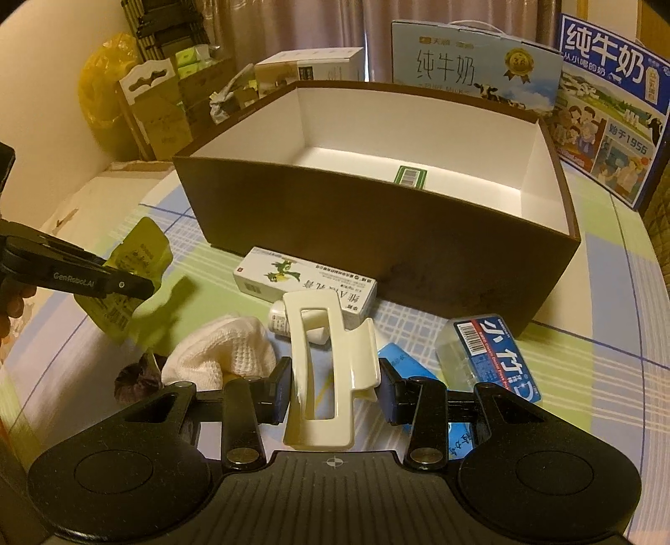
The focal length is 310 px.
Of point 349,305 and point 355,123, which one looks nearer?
point 349,305

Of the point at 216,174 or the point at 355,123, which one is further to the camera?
the point at 355,123

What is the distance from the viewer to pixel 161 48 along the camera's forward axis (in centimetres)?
112.9

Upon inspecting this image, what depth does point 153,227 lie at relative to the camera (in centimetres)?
24.1

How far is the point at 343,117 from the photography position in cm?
40.1

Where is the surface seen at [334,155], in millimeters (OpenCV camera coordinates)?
(-1, -203, 443)

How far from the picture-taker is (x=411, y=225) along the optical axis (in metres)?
0.20

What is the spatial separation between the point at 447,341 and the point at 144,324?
28.3cm

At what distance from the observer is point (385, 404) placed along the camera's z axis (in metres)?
0.11

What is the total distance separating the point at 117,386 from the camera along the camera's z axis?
201 millimetres

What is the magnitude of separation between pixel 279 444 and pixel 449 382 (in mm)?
127

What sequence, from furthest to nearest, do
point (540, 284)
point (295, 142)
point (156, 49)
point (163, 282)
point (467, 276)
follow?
point (156, 49), point (295, 142), point (163, 282), point (467, 276), point (540, 284)

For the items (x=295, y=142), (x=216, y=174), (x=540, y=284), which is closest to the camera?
(x=540, y=284)

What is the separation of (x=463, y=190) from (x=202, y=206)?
313 millimetres

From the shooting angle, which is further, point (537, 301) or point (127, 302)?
point (127, 302)

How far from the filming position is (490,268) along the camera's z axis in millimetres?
197

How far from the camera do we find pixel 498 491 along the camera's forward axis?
1.70 inches

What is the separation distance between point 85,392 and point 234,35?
1888 mm

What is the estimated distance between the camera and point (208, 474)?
0.162ft

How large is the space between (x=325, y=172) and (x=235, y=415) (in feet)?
0.55

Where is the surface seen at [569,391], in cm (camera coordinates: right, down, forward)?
(19.7, 8.5, 20.0)

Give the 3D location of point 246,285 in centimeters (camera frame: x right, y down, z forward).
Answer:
(-8.1, -0.5, 28.2)

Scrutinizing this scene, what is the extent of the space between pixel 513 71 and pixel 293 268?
44.4 cm
